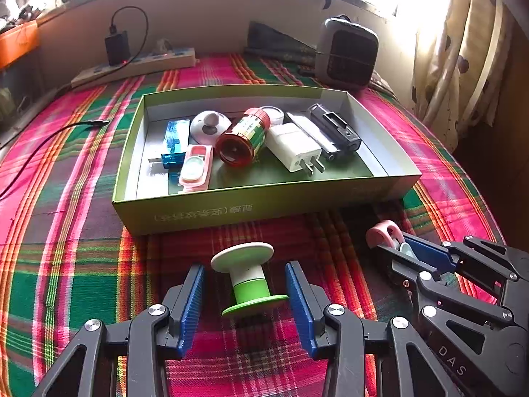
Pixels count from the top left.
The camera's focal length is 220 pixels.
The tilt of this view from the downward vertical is 40°.
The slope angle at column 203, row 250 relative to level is 0°.
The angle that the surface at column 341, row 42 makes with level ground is 84°.
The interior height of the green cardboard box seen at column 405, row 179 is 35 mm.
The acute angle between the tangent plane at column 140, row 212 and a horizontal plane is 88°.
